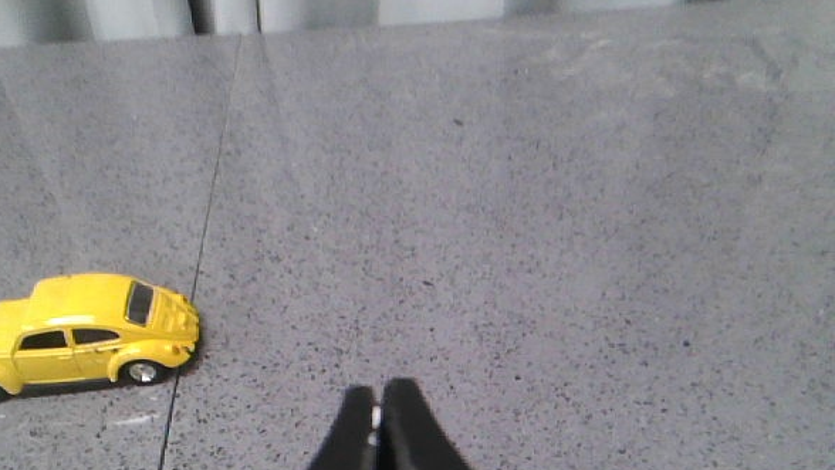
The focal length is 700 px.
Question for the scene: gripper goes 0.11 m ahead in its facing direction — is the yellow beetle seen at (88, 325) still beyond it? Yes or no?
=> Yes.
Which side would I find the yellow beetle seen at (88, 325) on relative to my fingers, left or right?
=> left
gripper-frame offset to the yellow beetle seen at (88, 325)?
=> Left 0.128 m / down 0.068 m / forward 0.173 m.
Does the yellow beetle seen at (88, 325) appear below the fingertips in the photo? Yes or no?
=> No.
